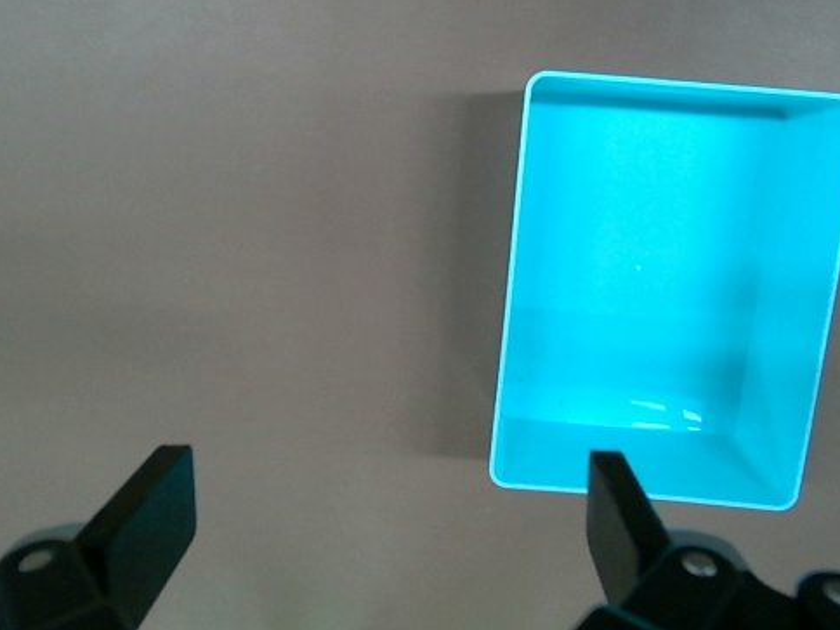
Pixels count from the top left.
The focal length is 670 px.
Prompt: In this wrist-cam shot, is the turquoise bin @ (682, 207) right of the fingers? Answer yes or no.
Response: Yes.

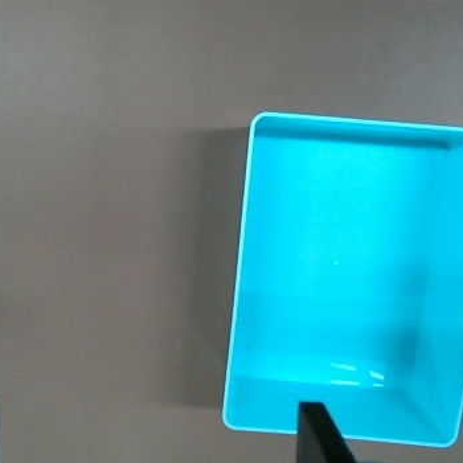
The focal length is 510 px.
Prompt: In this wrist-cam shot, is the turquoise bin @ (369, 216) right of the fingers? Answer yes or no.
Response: Yes.

